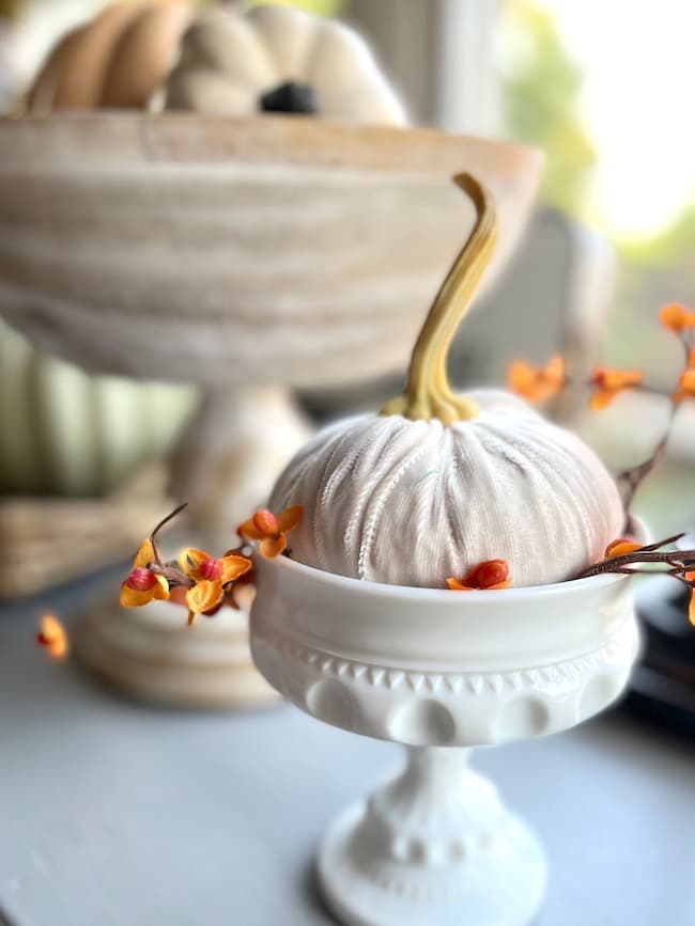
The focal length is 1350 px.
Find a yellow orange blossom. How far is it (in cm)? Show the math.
Position in the image: (210, 578)
Opposite edges: (188, 623), (230, 552)
Size in the image = sqrt((230 - 188)^2 + (623 - 552)^2) = 82 px
Physical size: about 2.4 cm
Depth = focal length * physical size / size in the image = 1350 * 2.4 / 82 = 39.5 cm
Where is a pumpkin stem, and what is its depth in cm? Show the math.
Position in the image: (447, 322)
Opposite edges: (423, 420), (483, 187)
Size in the image = sqrt((483 - 423)^2 + (420 - 187)^2) = 241 px
Physical size: about 7.4 cm
Depth = focal length * physical size / size in the image = 1350 * 7.4 / 241 = 41.5 cm
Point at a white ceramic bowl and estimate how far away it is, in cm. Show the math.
Position in the image: (444, 654)
Opposite edges: (251, 644), (633, 660)
Size in the image = sqrt((633 - 251)^2 + (660 - 644)^2) = 382 px
Physical size: about 11.1 cm
Depth = focal length * physical size / size in the image = 1350 * 11.1 / 382 = 39.2 cm
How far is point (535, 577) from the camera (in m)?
0.39
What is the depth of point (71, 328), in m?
0.54
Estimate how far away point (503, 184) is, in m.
0.54
